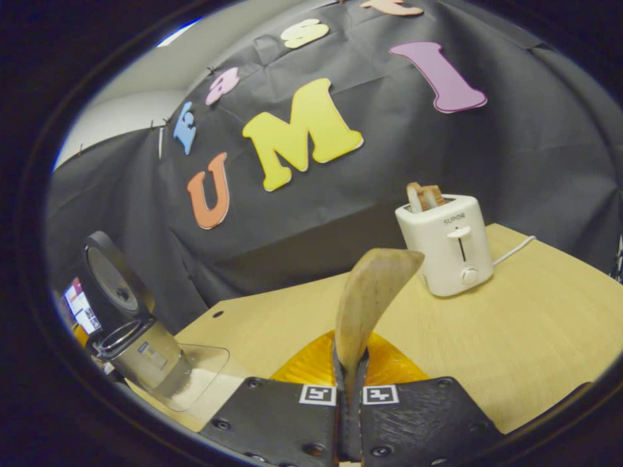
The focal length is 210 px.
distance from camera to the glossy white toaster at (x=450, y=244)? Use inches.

Depth: 10.7 in.

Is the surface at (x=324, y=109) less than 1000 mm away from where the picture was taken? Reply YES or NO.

YES

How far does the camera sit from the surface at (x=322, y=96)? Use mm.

About 499 mm from the camera.

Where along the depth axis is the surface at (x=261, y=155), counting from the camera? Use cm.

66.1 cm, roughly.

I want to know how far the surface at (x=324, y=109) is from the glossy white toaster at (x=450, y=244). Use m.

They're about 0.511 m apart.

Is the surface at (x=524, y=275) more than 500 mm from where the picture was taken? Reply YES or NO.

NO

